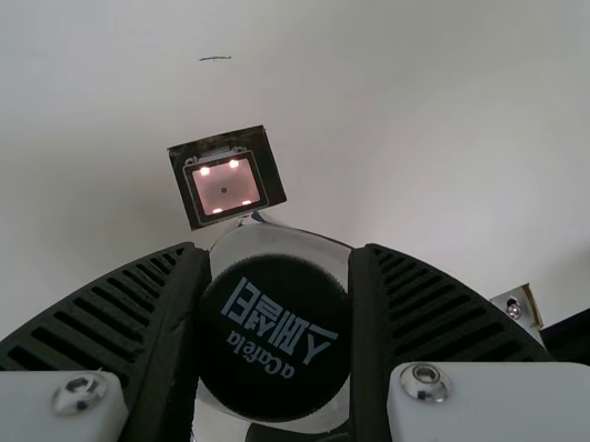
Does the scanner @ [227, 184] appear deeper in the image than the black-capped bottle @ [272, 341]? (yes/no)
Yes.
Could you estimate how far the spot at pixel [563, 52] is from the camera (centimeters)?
37.3 cm.
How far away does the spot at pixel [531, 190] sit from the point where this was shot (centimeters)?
35.5 cm.
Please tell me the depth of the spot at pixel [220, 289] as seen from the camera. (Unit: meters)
0.106 m.
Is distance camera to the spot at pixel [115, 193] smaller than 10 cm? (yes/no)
No.
